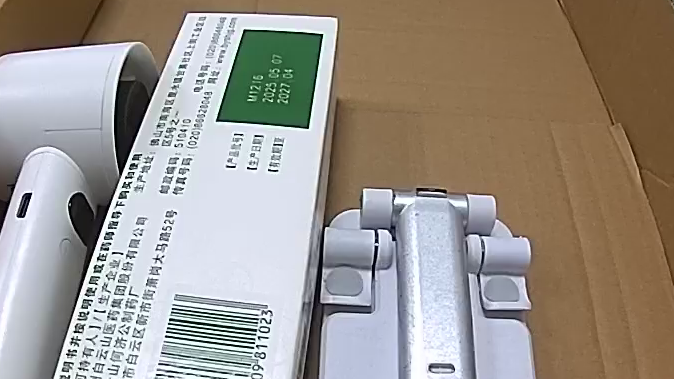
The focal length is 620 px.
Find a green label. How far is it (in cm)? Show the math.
Pixel: (267, 81)
Opposite edges: (230, 72), (315, 84)
Size in the image = √((315 − 230)² + (84 − 72)²) = 86 px
Actual size ≈ 3.0 cm
Distance = focal length × actual size ÷ size in the image = 620 × 3.0 ÷ 86 = 21.6 cm
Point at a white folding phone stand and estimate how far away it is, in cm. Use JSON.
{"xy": [431, 328], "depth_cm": 16.6}
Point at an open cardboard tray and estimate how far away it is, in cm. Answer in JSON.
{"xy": [626, 48], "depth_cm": 23.8}
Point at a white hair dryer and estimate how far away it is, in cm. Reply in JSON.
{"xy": [46, 208], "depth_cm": 17.2}
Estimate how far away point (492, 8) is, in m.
0.30
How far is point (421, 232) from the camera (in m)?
0.18
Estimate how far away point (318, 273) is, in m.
0.18
